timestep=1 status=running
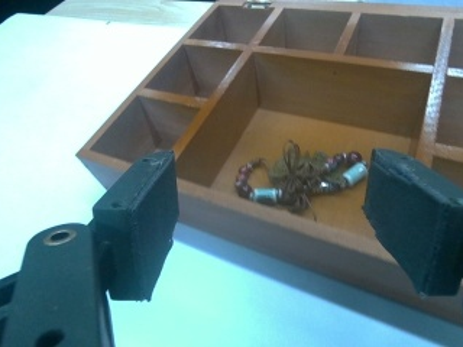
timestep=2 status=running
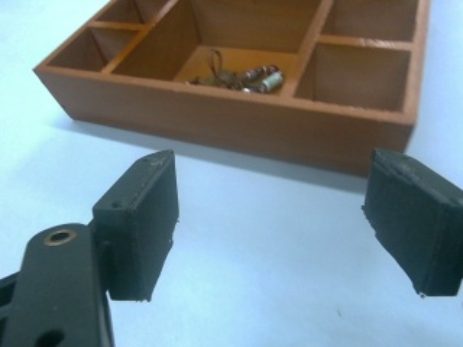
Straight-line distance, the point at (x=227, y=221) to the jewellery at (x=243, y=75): 11.9 centimeters.
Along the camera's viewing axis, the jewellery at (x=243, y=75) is 24.5 centimeters out.
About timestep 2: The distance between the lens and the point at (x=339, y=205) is 18.3 centimeters.
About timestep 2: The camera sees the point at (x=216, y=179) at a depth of 21.1 centimeters.
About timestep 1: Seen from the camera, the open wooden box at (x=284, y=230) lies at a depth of 14.7 centimeters.
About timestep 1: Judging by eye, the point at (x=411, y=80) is 19.0 centimeters from the camera.
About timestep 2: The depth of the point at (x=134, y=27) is 24.9 centimeters.
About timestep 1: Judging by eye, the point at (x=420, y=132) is 16.2 centimeters from the camera.
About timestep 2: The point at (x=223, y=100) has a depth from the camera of 18.2 centimeters.
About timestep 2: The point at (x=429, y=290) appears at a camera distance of 7.4 centimeters.
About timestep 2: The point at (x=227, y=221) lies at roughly 19.1 centimeters from the camera.
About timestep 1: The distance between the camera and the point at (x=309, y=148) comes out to 22.9 centimeters.
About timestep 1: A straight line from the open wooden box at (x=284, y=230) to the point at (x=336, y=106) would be 12.4 centimeters long.
